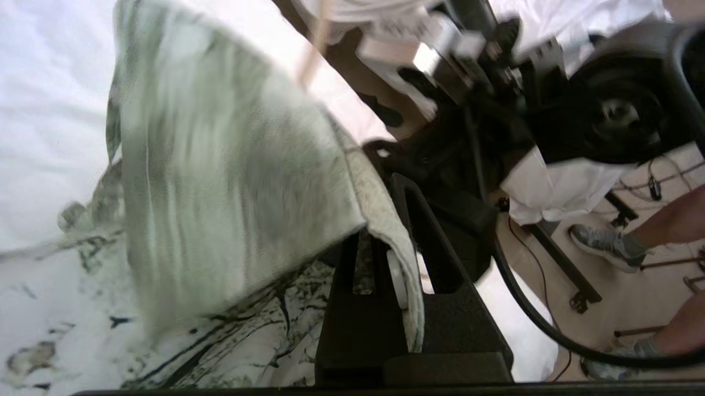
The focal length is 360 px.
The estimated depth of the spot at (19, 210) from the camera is 33.1 centimetres.
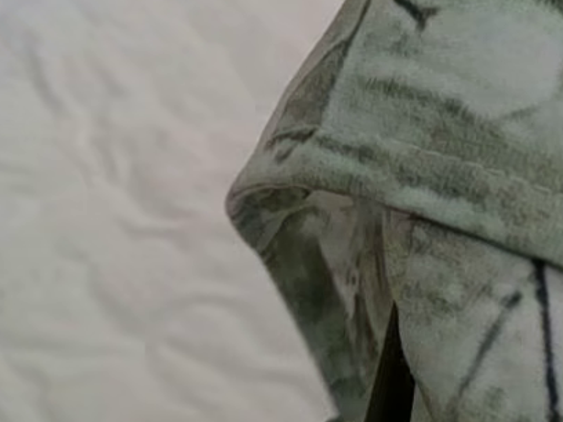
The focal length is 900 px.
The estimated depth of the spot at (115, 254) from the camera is 59.9 centimetres.
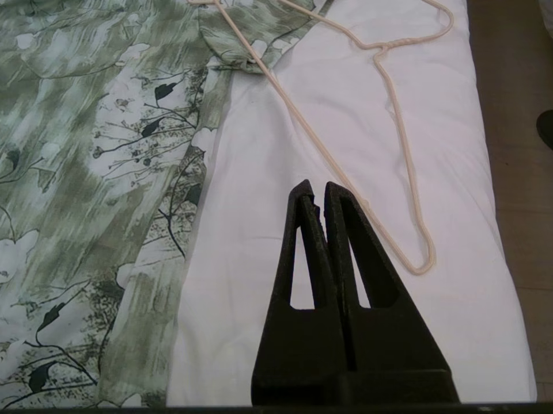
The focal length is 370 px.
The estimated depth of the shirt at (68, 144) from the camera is 32.2 centimetres.
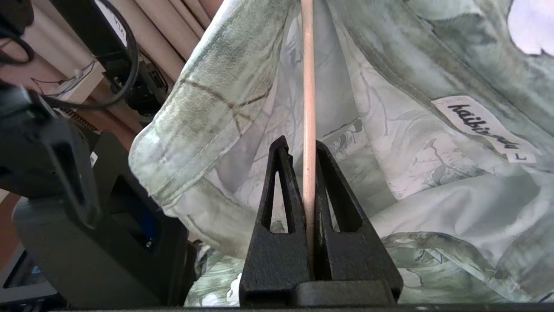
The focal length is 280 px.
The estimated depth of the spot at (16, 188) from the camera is 27.4 centimetres.
